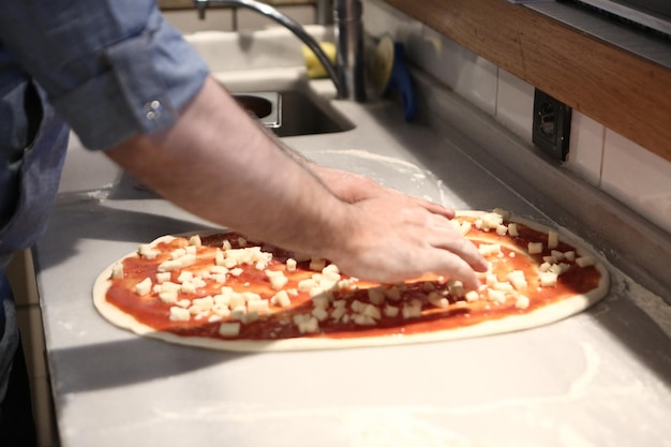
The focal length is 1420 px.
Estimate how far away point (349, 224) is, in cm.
117.1
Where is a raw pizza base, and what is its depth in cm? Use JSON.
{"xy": [385, 340], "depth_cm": 118.3}
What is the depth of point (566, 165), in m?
1.425
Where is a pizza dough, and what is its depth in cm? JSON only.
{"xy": [372, 323], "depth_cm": 120.7}
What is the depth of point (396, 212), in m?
1.244
